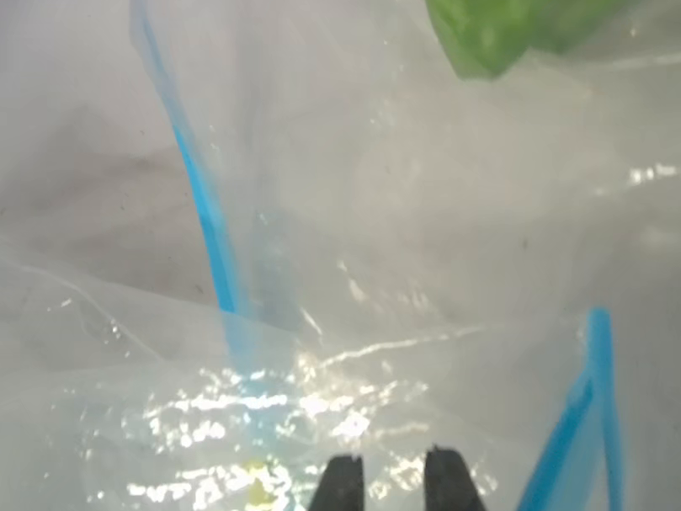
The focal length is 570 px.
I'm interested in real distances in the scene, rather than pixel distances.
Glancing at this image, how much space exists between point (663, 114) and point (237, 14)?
180 millimetres

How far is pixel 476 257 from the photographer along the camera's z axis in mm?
152

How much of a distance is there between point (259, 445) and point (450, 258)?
0.07 metres

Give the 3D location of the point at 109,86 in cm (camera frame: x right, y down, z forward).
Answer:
(-11.4, -8.0, 28.4)

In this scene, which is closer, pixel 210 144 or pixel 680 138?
pixel 680 138

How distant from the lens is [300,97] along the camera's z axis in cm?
20.6

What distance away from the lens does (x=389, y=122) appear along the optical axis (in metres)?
0.18

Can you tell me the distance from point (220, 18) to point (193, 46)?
18 millimetres

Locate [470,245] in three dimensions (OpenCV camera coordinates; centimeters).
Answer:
(3.6, -0.3, 15.4)

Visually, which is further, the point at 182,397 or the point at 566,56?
the point at 182,397

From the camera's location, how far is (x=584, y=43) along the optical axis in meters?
0.15

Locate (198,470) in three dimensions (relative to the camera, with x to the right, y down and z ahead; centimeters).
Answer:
(-4.2, 5.8, 18.6)

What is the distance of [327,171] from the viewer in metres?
0.19

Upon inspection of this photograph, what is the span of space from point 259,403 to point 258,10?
0.487 ft

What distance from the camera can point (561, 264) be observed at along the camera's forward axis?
0.14 meters

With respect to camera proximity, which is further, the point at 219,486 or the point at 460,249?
the point at 219,486

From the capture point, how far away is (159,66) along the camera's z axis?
263 mm

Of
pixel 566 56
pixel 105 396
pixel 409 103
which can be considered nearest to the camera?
pixel 566 56

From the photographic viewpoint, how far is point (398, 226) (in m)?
0.17

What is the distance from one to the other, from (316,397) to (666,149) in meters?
0.11

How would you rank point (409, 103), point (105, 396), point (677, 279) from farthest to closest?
point (105, 396), point (409, 103), point (677, 279)

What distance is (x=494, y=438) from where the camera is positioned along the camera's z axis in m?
0.14

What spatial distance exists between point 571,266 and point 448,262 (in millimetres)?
33
